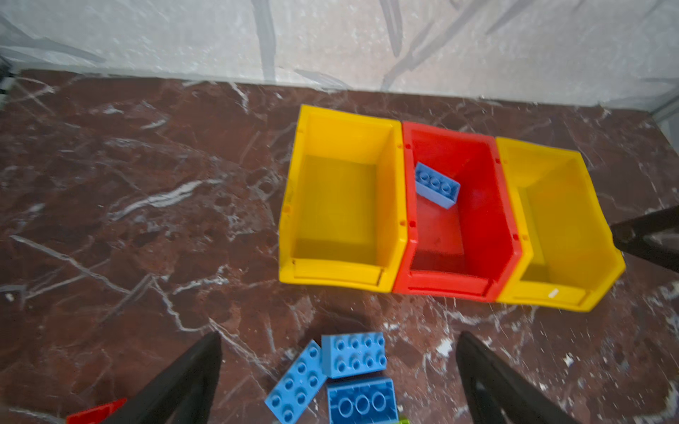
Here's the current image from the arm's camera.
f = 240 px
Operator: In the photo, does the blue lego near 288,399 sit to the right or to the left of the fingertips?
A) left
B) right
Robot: A
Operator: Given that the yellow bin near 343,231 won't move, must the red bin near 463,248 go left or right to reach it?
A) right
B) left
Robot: B
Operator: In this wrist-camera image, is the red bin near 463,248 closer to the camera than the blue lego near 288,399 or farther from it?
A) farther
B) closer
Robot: A
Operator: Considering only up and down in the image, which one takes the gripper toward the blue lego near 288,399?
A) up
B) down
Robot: B
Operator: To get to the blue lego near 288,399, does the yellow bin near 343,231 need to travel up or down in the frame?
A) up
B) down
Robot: B
